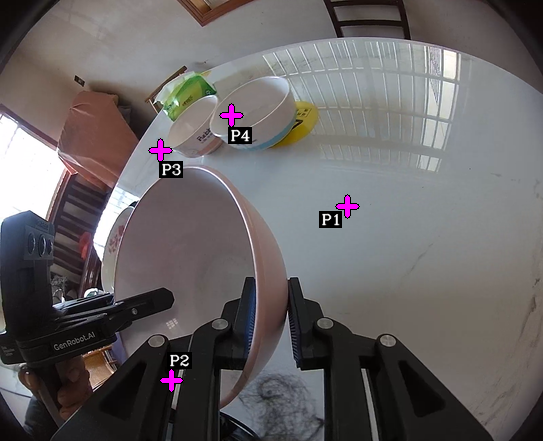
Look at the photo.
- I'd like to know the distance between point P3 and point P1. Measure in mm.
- 457 mm
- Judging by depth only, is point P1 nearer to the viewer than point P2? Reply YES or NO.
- NO
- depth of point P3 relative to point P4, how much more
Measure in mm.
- 179 mm
